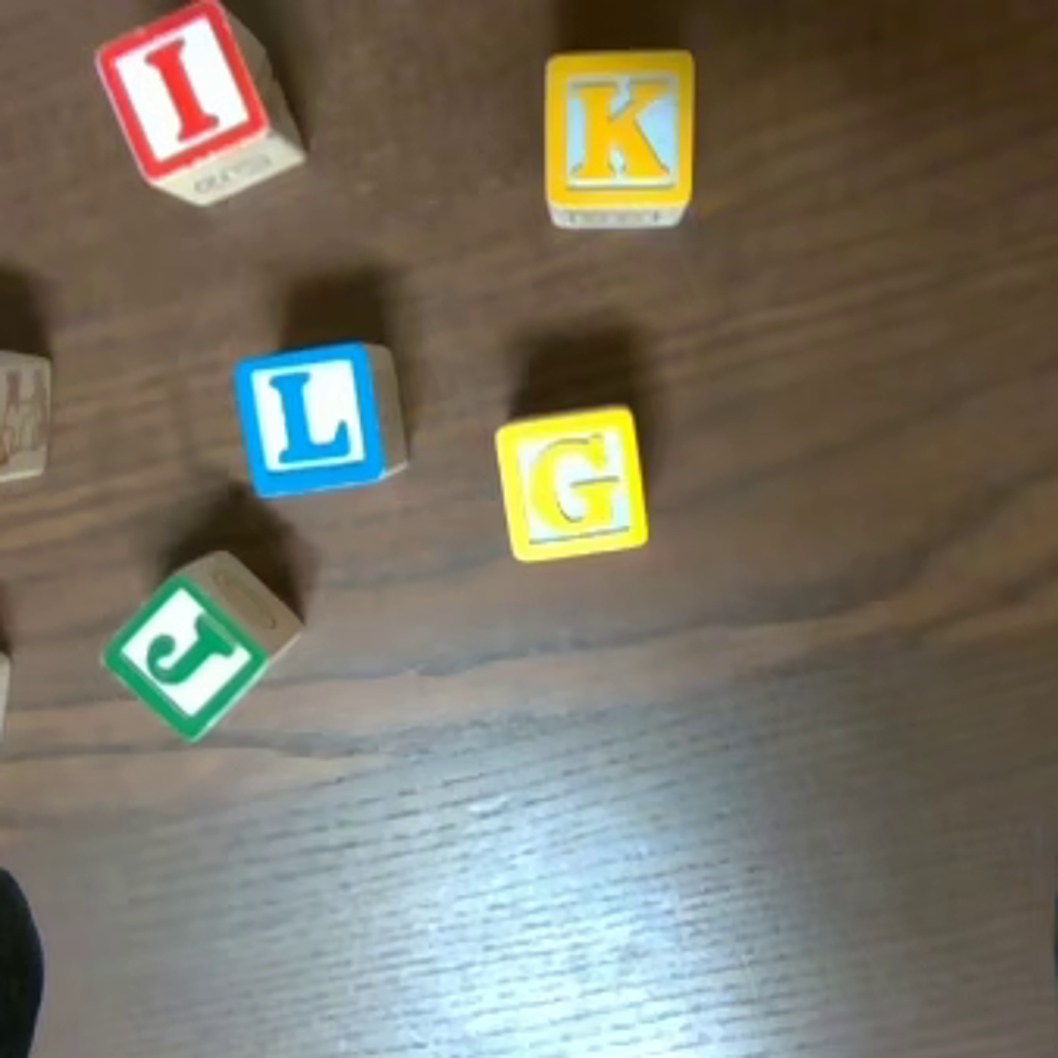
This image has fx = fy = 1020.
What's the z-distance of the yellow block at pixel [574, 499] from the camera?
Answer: around 221 millimetres
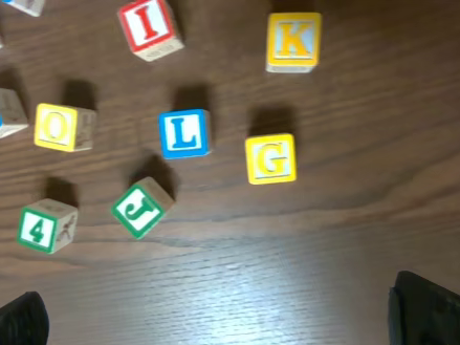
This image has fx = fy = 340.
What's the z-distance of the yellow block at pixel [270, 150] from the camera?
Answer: around 216 millimetres
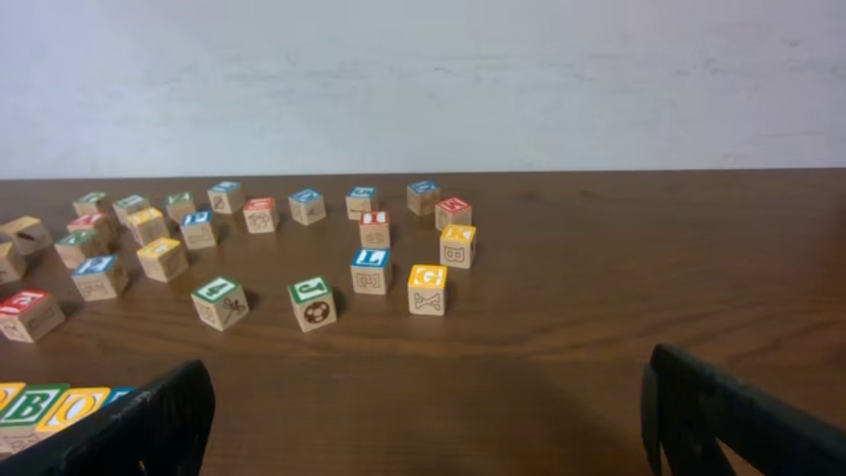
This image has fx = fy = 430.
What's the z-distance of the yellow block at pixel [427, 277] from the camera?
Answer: around 356 millimetres
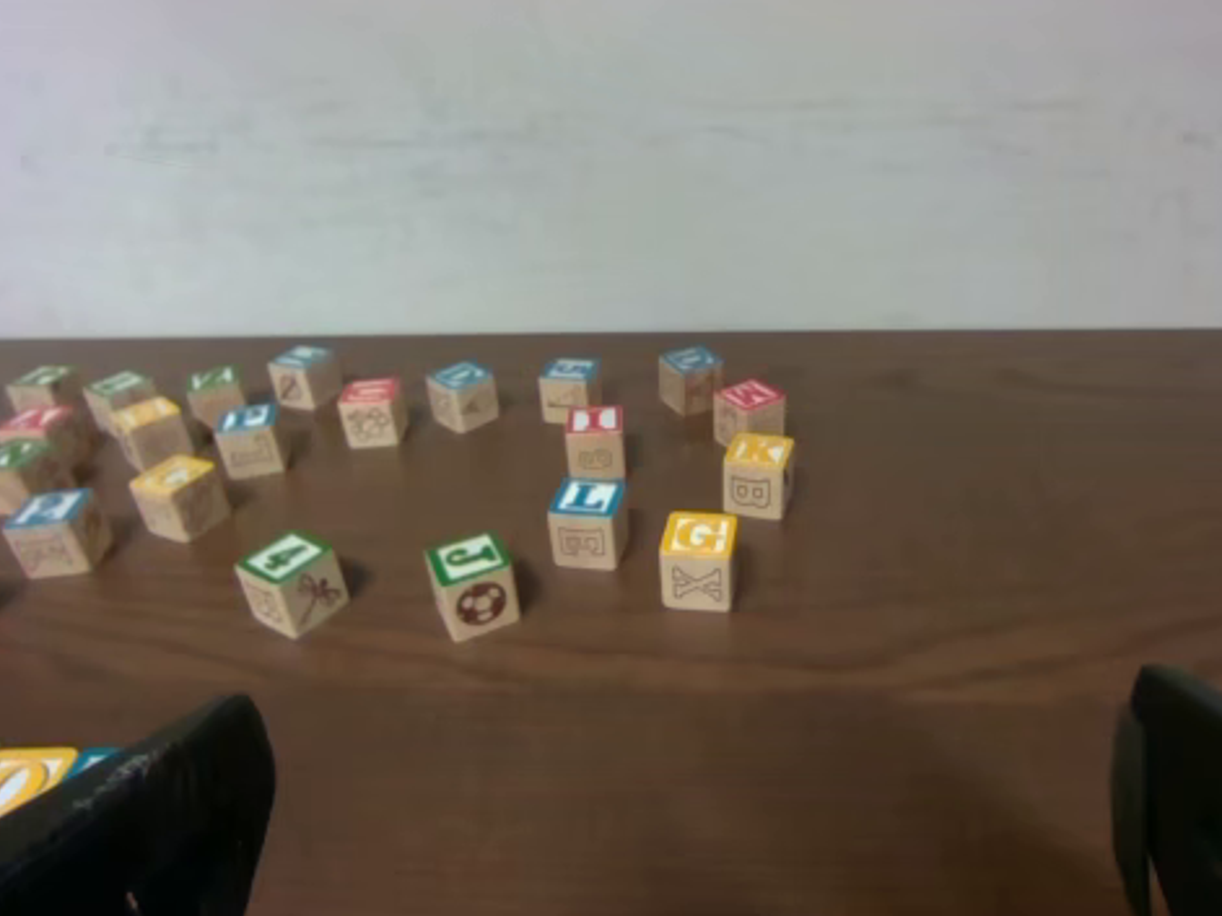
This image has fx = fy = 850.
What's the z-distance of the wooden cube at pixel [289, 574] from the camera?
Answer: around 345 millimetres
